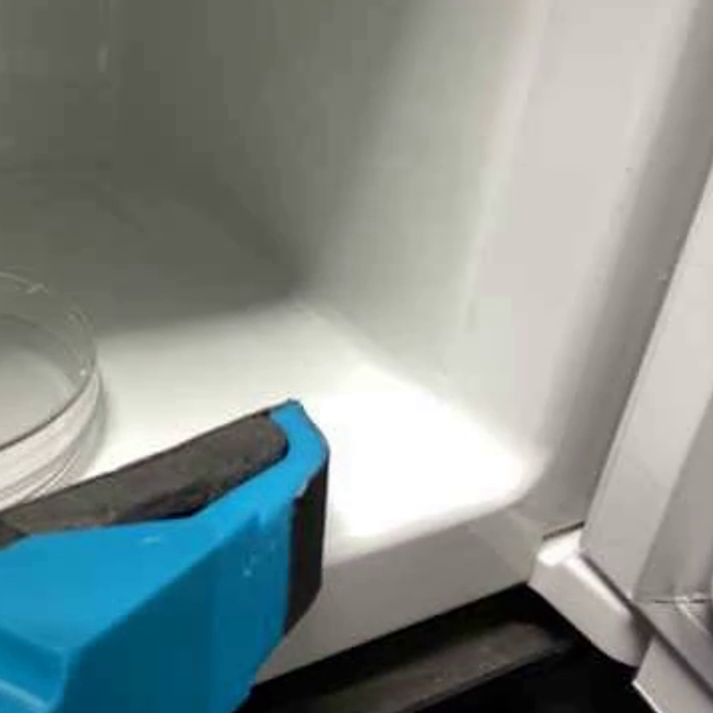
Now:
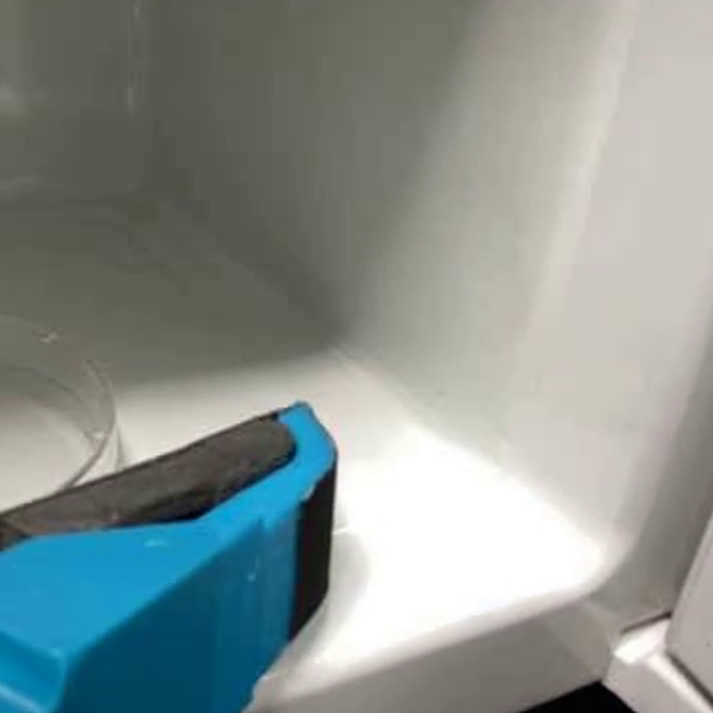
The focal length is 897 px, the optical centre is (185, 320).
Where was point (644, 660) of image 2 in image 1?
[563, 562]
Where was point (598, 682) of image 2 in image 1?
[524, 582]
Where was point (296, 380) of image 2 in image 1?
[262, 327]
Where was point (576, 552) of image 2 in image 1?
[503, 466]
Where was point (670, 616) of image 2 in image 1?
[584, 523]
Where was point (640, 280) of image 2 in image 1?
[555, 228]
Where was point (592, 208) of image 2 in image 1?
[516, 165]
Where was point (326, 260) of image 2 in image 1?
[288, 215]
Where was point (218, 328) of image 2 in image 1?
[189, 279]
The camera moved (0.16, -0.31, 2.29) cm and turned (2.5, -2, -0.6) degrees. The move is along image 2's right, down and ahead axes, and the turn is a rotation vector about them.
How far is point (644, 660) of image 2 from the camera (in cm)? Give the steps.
Match in image 1: (563, 562)
Lens distortion: small
With the camera's turn undone = (563, 562) rotated by (-2.5, 2, 0.6) degrees = (603, 613)
Shift in y = 613 − 660 = -47 px
Pixels from centre = 613 − 320 = 293 px
Depth = (focal length × move down − pixels from centre × move ahead) / shift = (897 × (-0.31) − 293 × 2.29) / (-47) = (-278.07 − 670.97) / (-47) = -949.04 / (-47) = 20.2 cm
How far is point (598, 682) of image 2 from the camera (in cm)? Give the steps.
Match in image 1: (524, 582)
Lens distortion: small
With the camera's turn undone = (524, 582) rotated by (-2.5, 2, 0.6) degrees = (562, 633)
Shift in y = 633 − 682 = -49 px
Pixels from centre = 633 − 320 = 313 px
Depth = (focal length × move down − pixels from centre × move ahead) / shift = (897 × (-0.31) − 313 × 2.29) / (-49) = (-278.07 − 716.77) / (-49) = -994.84 / (-49) = 20.3 cm
